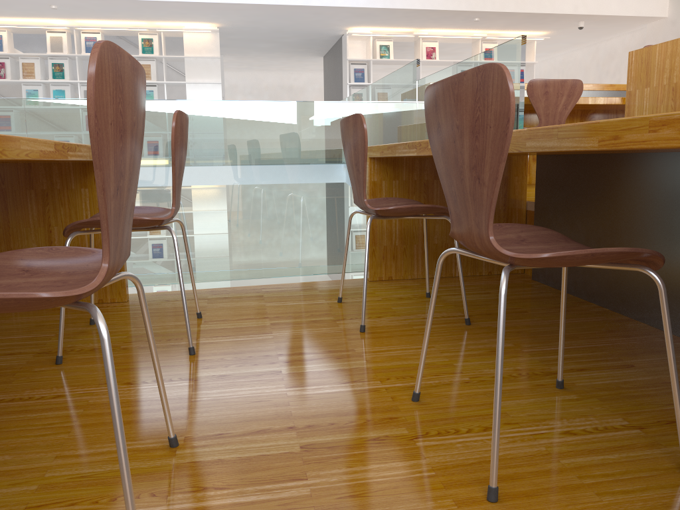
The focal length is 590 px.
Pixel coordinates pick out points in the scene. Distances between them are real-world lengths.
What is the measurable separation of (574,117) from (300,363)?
3.75 meters

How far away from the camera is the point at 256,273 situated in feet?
8.53

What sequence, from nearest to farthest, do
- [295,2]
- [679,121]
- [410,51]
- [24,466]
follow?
[679,121]
[24,466]
[295,2]
[410,51]

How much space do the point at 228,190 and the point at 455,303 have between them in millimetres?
1060

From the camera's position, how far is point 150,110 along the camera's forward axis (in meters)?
2.39

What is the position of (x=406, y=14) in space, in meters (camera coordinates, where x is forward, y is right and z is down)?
(7.40, 0.83, -3.02)

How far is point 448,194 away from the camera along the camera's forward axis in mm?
1161

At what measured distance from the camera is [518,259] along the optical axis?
97 cm

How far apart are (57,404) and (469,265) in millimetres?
1904

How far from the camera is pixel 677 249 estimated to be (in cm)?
179

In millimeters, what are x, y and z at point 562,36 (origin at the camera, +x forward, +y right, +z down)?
(8886, 3362, -3292)

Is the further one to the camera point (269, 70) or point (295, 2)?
point (269, 70)

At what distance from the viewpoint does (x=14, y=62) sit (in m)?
7.66

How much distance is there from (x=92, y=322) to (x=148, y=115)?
0.88 meters

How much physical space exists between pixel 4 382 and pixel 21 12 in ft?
23.0

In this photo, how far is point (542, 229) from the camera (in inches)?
51.2

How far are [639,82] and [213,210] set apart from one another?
1772 millimetres

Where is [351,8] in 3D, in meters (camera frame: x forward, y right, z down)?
(7.04, 0.14, -2.95)

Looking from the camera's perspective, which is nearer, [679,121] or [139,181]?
[679,121]

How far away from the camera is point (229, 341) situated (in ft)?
5.95

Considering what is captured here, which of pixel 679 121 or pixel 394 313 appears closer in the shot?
pixel 679 121

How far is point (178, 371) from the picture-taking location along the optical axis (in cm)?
156

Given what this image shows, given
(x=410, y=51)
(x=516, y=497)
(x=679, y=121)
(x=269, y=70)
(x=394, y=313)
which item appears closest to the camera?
(x=679, y=121)
